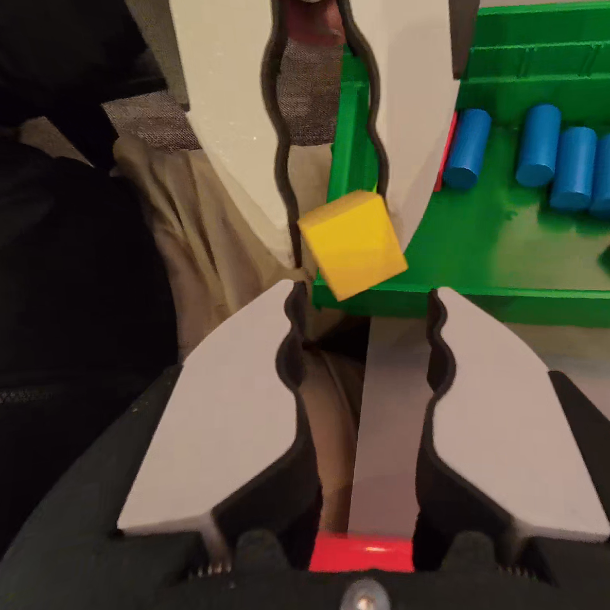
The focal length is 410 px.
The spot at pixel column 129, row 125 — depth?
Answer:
149 cm.
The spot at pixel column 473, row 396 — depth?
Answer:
8 cm.
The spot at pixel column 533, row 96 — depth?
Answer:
33 cm.
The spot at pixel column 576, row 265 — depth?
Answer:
30 cm.
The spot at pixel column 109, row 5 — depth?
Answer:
29 cm.
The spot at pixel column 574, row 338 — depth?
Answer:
29 cm.
